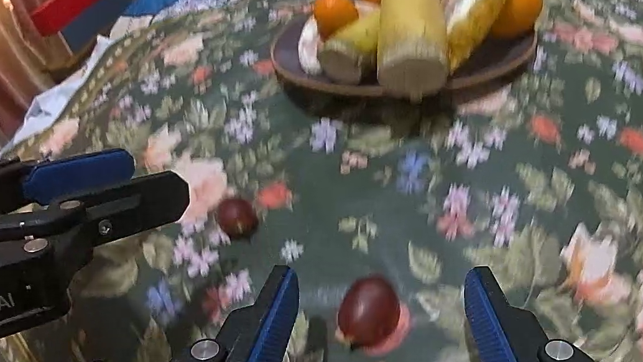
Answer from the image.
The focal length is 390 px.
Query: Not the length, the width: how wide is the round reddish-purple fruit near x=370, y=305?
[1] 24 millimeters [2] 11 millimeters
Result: [1] 24 millimeters
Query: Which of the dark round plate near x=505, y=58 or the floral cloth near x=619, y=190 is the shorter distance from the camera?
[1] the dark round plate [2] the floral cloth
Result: [2] the floral cloth
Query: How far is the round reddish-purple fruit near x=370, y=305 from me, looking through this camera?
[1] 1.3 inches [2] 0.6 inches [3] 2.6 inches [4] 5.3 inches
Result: [4] 5.3 inches
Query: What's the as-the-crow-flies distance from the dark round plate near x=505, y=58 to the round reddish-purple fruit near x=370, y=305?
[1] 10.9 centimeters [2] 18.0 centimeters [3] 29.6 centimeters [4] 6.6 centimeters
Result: [2] 18.0 centimeters
